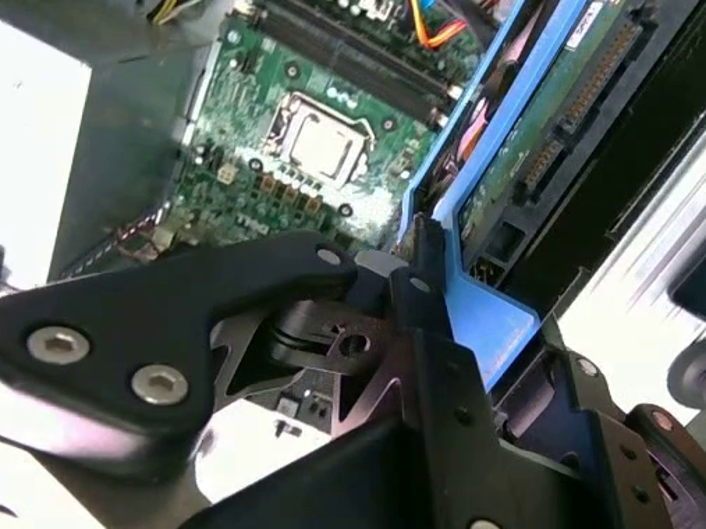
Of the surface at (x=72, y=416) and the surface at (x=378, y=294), the surface at (x=72, y=416) is higher.
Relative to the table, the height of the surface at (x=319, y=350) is 35.5 cm.
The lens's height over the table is 44.5 cm.
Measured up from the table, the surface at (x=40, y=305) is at 38.9 cm.
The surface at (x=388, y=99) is 4.0 cm above the table.
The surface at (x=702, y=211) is 0.0 cm above the table.
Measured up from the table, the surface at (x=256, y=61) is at 4.0 cm.
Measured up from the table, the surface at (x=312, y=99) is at 4.0 cm.
